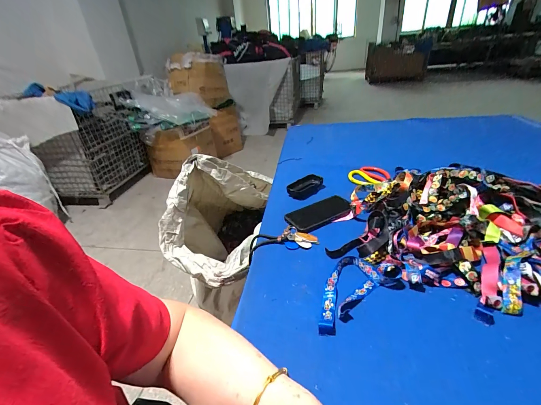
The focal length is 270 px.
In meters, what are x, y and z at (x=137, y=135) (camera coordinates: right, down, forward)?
(-1.185, -0.601, 2.404)

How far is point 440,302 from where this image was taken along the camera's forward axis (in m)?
0.417

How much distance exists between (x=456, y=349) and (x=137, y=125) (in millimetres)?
2489

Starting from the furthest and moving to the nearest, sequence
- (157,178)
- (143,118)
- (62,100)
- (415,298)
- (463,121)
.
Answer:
(157,178) > (143,118) > (62,100) > (463,121) > (415,298)

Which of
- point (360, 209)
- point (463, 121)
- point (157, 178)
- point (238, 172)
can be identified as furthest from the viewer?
point (157, 178)

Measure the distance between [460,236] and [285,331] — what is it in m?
0.372

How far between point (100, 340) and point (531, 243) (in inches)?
24.99

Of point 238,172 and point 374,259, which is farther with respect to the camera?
point 238,172

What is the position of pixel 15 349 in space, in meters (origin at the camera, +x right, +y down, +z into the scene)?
(-0.170, 0.099, 0.180)

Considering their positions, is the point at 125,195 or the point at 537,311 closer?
the point at 537,311

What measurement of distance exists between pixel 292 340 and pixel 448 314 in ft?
0.769

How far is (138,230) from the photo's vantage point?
6.809 feet

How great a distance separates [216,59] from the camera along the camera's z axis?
2.401m

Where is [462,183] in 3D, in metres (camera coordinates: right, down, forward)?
(0.403, -0.040, 0.565)

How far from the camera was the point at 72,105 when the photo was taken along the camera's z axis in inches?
73.03

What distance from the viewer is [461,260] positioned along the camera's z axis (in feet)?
1.451

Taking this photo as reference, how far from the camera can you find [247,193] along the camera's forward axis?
1041 mm

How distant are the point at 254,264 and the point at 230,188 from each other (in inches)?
20.31

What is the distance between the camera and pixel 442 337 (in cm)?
37.4

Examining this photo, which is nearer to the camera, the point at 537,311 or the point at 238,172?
the point at 537,311

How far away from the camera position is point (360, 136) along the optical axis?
135.6 centimetres

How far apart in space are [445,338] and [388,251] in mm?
162

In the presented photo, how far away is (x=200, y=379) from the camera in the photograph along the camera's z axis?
297mm
